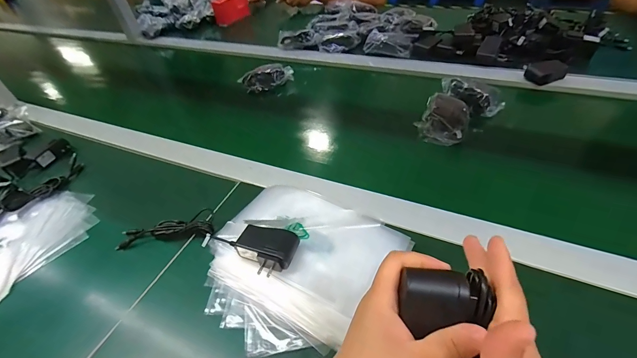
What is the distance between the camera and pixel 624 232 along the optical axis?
0.581m

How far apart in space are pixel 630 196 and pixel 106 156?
999mm

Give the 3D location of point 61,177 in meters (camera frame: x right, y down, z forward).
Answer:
(-0.470, -0.003, 0.576)

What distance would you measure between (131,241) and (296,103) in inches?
26.73

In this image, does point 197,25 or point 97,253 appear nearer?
point 97,253

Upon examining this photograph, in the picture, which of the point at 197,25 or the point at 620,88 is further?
the point at 197,25

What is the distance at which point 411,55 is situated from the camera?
795mm

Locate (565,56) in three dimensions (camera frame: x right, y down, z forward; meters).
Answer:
(0.534, -0.265, 0.680)

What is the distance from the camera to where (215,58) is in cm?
121.2

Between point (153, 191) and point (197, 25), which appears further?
point (197, 25)

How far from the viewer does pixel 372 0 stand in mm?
1177

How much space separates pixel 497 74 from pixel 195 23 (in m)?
0.981

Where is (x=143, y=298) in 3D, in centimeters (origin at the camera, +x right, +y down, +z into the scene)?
(-22.5, 15.4, 40.6)

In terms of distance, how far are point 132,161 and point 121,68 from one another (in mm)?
722

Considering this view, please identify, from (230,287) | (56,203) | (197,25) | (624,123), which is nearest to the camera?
(230,287)

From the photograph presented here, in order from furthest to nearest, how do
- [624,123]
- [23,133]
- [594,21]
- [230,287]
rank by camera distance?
[594,21] → [23,133] → [624,123] → [230,287]

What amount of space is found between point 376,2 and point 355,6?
226 millimetres

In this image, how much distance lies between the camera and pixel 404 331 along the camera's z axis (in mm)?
205

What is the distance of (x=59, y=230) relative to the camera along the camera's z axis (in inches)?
19.65

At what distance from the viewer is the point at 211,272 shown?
0.417m

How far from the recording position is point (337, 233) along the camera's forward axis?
1.396 ft

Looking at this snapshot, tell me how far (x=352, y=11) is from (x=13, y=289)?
1020 millimetres

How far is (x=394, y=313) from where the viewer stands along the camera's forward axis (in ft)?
0.690
